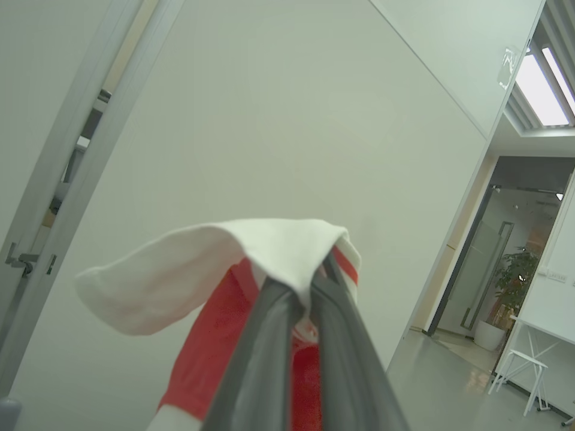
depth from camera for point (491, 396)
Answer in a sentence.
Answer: Relative to the camera, point (491, 396) sits at a depth of 246.5 cm.
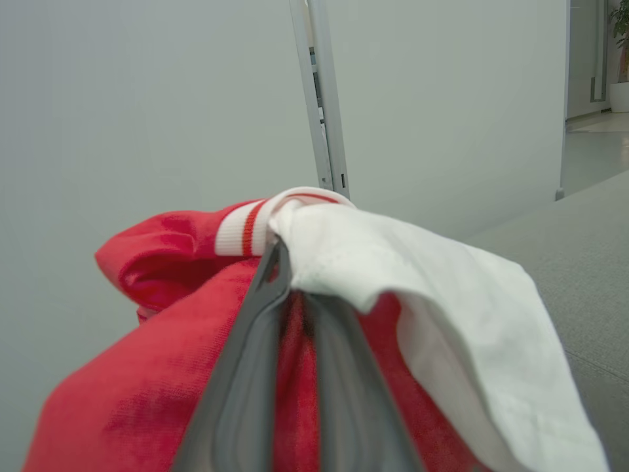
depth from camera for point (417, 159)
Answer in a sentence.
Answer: Relative to the camera, point (417, 159) sits at a depth of 89.1 cm.
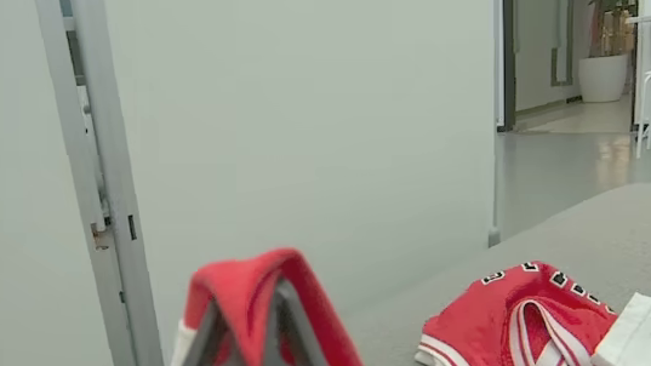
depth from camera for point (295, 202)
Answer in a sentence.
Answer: Relative to the camera, point (295, 202) sits at a depth of 100.4 cm.
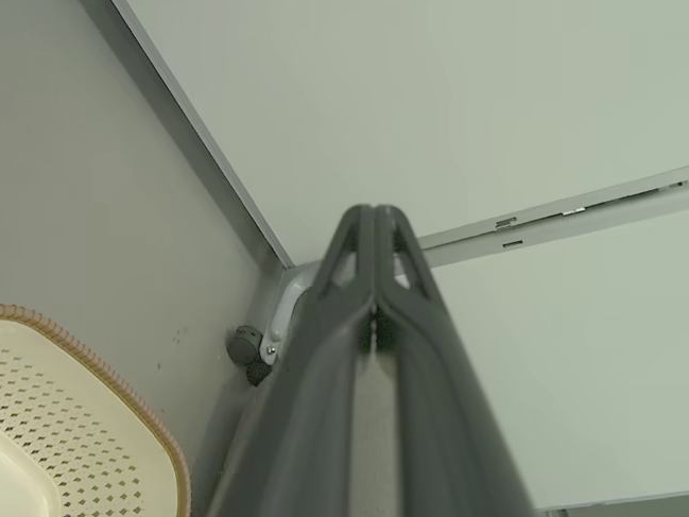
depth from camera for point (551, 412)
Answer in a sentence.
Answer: Relative to the camera, point (551, 412) sits at a depth of 122.1 cm.
